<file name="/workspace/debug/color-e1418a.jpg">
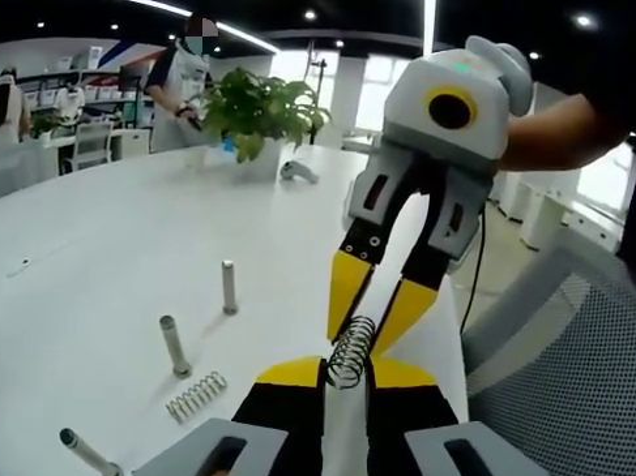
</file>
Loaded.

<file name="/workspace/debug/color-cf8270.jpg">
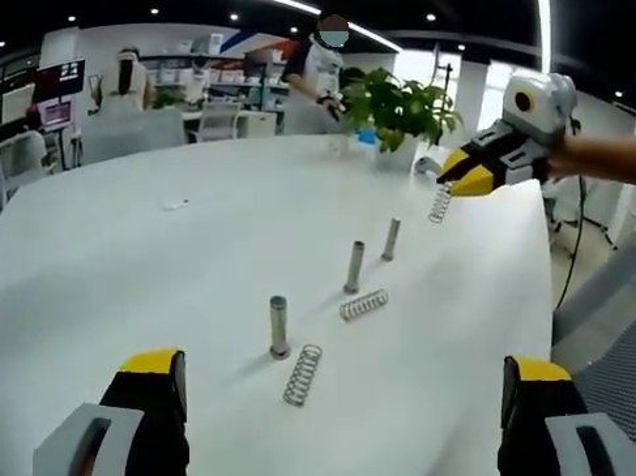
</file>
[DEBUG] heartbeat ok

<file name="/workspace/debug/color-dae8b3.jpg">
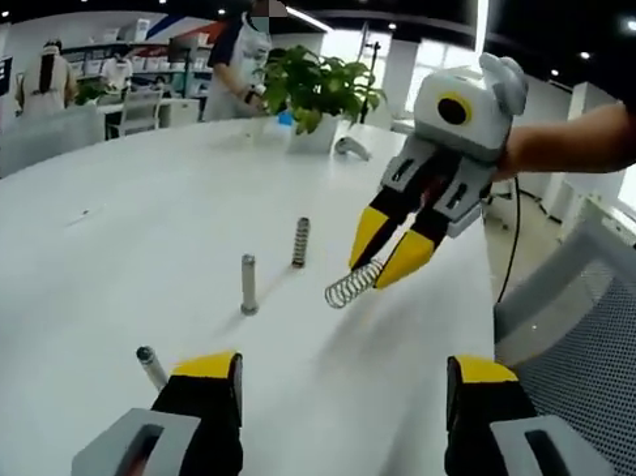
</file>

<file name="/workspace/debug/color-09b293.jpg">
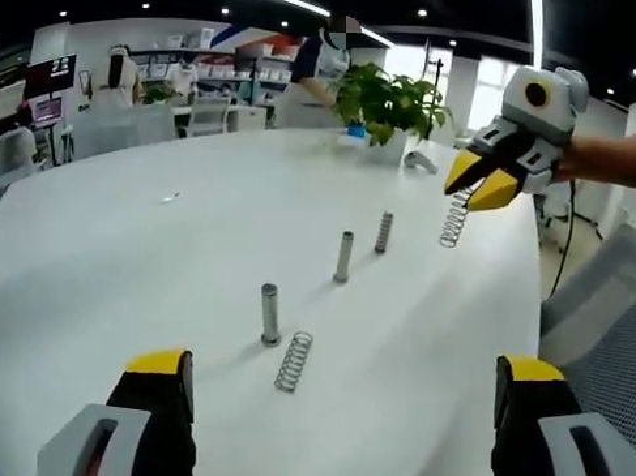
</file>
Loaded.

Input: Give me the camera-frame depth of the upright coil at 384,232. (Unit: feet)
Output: 1 foot.
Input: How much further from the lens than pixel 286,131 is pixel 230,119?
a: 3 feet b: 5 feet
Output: b
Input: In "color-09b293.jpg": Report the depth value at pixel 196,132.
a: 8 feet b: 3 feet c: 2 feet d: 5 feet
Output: a
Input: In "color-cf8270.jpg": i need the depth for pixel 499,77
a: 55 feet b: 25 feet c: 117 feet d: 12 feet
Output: d
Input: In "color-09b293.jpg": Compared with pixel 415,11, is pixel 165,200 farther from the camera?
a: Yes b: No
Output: b
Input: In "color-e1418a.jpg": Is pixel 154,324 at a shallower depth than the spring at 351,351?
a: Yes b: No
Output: b
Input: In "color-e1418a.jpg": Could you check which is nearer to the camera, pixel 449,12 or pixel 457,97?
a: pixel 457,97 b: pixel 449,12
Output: a
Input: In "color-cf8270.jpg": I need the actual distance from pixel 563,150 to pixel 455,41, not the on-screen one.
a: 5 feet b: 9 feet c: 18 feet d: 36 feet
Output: c
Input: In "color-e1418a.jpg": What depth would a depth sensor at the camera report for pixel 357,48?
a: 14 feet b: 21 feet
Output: a
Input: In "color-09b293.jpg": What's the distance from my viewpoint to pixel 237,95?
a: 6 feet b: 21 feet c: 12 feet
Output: c
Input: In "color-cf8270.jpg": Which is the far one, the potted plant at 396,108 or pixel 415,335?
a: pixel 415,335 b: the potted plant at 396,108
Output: b
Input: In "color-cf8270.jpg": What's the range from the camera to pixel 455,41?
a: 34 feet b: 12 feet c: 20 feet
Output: b
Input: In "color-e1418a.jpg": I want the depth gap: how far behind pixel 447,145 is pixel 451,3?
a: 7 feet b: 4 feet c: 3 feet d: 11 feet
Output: a
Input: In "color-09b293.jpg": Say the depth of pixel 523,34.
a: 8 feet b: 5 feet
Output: a
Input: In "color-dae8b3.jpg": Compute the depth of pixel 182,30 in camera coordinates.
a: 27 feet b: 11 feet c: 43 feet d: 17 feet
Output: b
